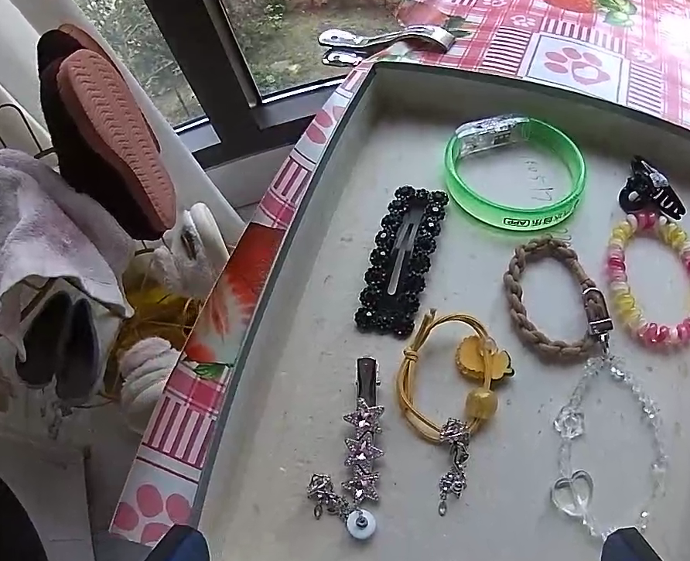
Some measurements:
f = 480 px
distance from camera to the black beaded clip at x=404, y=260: 23.2 centimeters.
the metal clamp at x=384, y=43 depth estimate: 34.5 centimeters.
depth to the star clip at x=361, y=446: 19.4 centimeters.
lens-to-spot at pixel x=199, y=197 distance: 76.4 centimeters.
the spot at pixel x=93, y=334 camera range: 65.6 centimeters.
